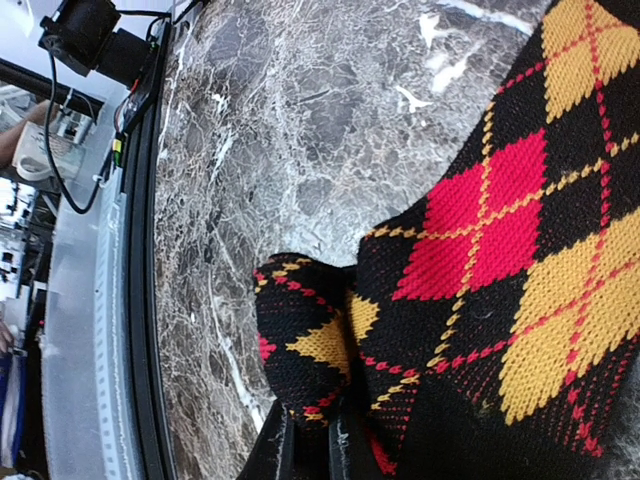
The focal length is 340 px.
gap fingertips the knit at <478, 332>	2.1 in
